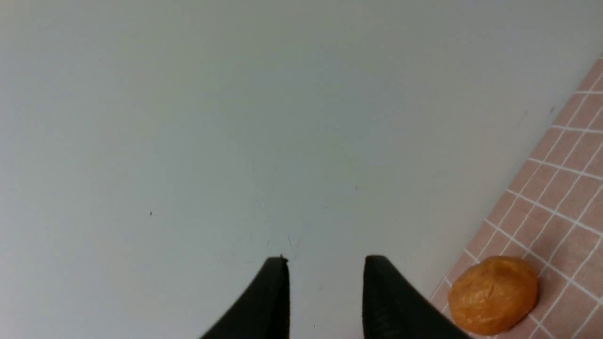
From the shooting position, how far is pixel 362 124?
0.562m

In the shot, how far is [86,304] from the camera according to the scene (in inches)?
25.14

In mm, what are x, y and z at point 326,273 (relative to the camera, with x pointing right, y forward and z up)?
(23, 616, -139)

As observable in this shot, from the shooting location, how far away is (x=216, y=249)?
24.10 inches

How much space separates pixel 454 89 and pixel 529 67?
0.309 feet

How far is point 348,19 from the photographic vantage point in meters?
0.531

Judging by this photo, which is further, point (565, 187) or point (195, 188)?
point (195, 188)

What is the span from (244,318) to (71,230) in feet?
2.042

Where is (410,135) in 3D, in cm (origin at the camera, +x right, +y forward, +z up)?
(13.1, 56.3, 5.5)

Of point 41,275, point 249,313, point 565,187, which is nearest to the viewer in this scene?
point 249,313

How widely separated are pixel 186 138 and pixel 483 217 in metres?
0.416

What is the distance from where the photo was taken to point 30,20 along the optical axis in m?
0.539

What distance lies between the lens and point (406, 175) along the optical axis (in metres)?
0.576

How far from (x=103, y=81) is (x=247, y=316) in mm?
557

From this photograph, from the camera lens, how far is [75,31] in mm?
541

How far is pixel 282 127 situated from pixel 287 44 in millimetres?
105

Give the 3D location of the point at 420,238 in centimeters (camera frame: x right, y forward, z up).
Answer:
(15.4, 59.6, -8.6)

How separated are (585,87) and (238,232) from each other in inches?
18.91

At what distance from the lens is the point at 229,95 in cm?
55.8

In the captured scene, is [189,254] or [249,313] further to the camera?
[189,254]

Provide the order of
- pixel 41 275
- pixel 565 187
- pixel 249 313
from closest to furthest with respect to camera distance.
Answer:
1. pixel 249 313
2. pixel 565 187
3. pixel 41 275

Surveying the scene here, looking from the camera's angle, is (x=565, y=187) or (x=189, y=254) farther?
(x=189, y=254)

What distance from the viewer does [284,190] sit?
588 millimetres
